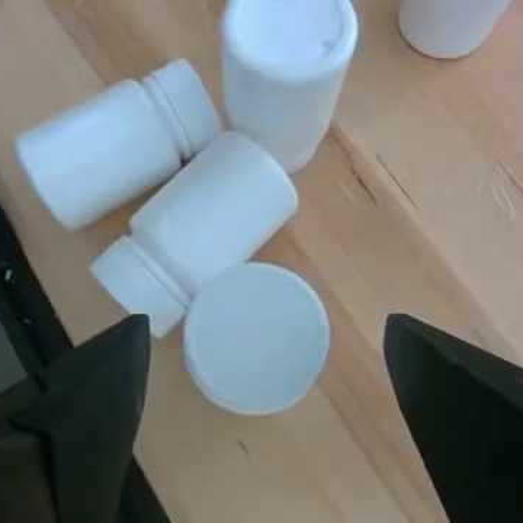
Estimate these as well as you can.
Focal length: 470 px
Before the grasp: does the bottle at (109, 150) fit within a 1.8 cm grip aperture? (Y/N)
N
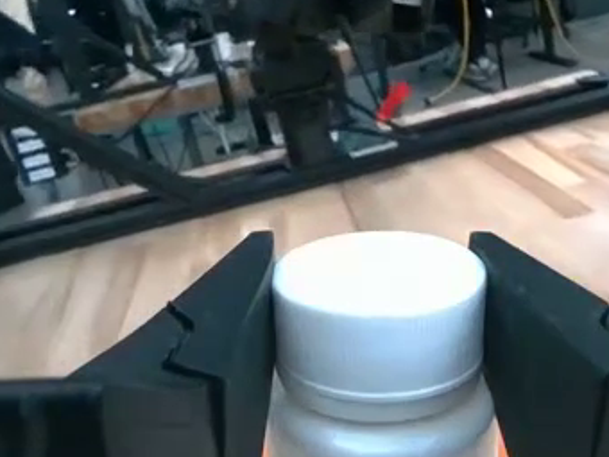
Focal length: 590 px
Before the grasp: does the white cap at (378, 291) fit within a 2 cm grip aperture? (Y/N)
N
